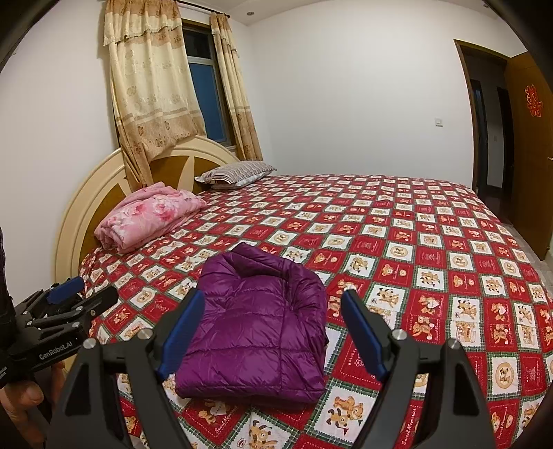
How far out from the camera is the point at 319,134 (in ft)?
6.752

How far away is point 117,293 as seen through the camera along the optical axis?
0.492ft

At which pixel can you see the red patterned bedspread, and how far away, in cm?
[414, 249], 48.8 cm

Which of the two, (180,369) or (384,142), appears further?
(384,142)

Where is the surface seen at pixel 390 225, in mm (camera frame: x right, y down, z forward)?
(403, -35, 629)

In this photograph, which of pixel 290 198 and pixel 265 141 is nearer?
pixel 290 198

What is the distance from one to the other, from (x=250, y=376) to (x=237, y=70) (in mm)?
2361

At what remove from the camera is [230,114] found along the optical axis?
177.4 cm

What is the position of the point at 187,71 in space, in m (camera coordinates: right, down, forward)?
(-0.682, -1.366, 1.264)

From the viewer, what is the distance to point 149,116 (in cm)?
108.1

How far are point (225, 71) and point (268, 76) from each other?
60.7cm

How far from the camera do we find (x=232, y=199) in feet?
4.042

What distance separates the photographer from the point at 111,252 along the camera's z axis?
0.845 m

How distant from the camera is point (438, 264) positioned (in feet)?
1.339

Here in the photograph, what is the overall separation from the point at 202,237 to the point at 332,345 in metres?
0.663

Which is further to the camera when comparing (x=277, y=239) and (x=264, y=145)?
(x=264, y=145)

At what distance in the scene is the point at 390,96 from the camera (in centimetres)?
151.2

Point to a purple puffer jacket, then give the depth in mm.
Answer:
(255, 331), 275 mm

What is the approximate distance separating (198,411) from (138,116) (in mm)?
1522
